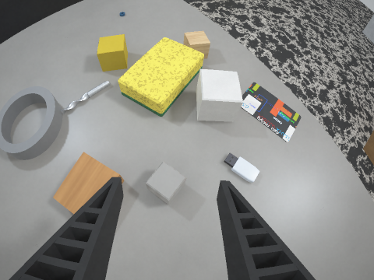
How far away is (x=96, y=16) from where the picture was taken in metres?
0.35

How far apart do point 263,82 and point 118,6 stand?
0.32 meters

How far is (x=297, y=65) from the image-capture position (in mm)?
1359

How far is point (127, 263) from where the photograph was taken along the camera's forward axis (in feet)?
0.62

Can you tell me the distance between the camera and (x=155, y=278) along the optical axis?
185mm

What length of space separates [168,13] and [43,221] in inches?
15.37

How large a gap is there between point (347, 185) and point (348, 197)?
0.055 feet

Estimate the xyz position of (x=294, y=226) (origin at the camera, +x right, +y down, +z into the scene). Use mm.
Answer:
(125, 98, 217)

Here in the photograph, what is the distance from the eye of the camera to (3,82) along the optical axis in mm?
271

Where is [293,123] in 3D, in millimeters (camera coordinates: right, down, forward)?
(146, -22, 274)

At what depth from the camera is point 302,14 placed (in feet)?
5.68

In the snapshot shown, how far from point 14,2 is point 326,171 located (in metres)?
0.79

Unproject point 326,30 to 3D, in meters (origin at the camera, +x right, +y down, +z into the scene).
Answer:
(1.397, -1.068, 1.664)

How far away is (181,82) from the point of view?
255 millimetres

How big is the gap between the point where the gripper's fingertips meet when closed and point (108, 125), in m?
0.17

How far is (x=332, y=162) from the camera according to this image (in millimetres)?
255

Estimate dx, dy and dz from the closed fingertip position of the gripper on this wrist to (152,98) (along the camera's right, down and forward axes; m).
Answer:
(-0.030, -0.071, 0.131)

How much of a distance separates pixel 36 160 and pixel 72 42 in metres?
0.22

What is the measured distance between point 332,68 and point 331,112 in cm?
48.8

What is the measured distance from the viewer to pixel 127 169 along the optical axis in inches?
9.10
